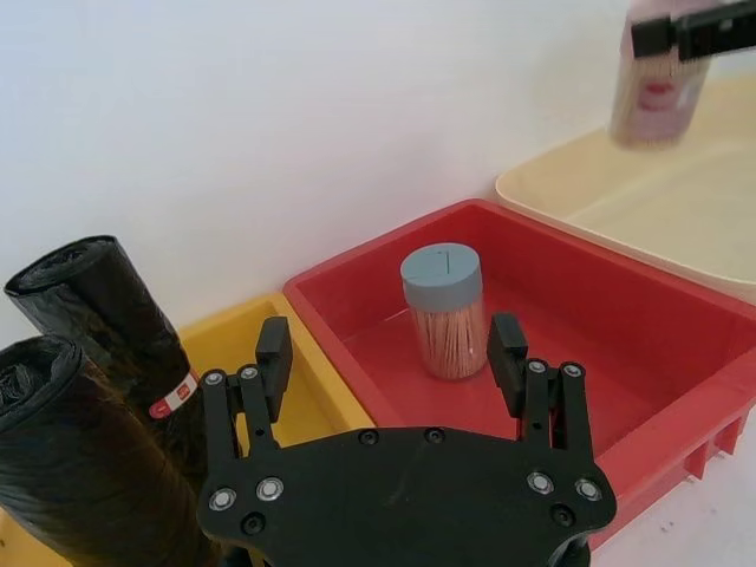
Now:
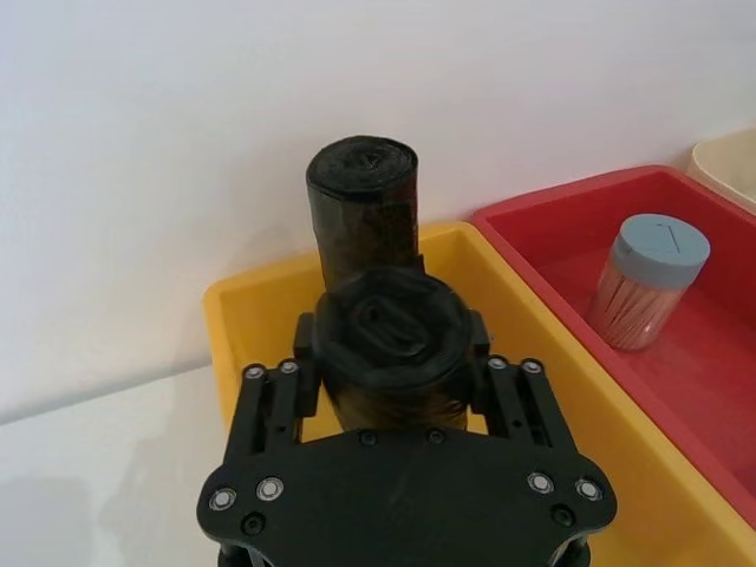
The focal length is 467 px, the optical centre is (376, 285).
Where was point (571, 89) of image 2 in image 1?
[333, 155]
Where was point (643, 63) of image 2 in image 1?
[399, 119]
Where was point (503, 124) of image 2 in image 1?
[276, 199]
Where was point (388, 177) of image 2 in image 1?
[74, 269]
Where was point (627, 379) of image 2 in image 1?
[377, 406]
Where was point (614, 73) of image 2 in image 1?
[373, 133]
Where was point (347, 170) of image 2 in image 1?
[47, 271]
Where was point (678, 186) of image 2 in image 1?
[487, 213]
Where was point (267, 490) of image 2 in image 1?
on the gripper
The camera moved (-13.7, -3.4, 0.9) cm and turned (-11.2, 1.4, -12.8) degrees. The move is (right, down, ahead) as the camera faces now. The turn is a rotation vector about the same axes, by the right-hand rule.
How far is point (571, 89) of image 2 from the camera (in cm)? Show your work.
Same point in image 1: (333, 155)
Lens distortion: small
Without the rotation = (333, 155) rotated by (11.2, -1.4, 12.8) degrees = (361, 42)
Disparity in x = 361 - 571 = -210 px
Pixels from centre = 361 - 376 = -15 px
Depth = (focal length · move right - pixels from centre · move ahead) / disparity = (467 · (-13.7) - (-15) · 0.9) / (-210) = (-6397.9 - (-13.5)) / (-210) = -6384.4 / (-210) = 30.4 cm
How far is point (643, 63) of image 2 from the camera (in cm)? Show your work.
Same point in image 1: (399, 119)
Lens distortion: small
Without the rotation = (399, 119) rotated by (11.2, -1.4, 12.8) degrees = (440, 17)
Disparity in x = 440 - 643 = -203 px
Pixels from centre = 440 - 376 = 64 px
Depth = (focal length · move right - pixels from centre · move ahead) / disparity = (467 · (-13.7) - 64 · 0.9) / (-203) = (-6397.9 - 57.6) / (-203) = -6455.5 / (-203) = 31.8 cm
